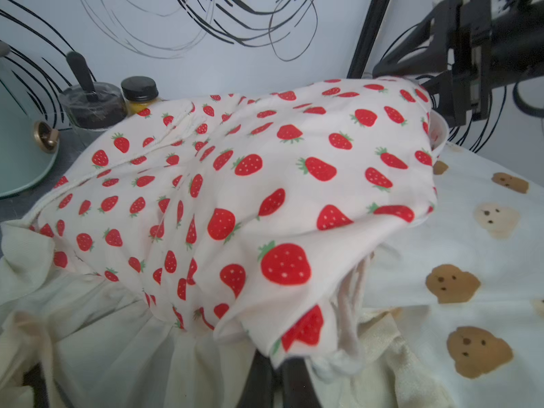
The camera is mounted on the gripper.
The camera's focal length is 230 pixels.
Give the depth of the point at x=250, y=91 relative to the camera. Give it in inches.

21.5 inches

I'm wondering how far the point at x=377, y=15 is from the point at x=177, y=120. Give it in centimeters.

54.9 centimeters

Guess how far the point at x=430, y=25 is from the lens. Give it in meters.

0.217 meters

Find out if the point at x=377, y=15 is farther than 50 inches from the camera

No

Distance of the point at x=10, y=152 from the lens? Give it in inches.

10.4 inches

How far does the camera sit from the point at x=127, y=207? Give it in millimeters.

224 millimeters

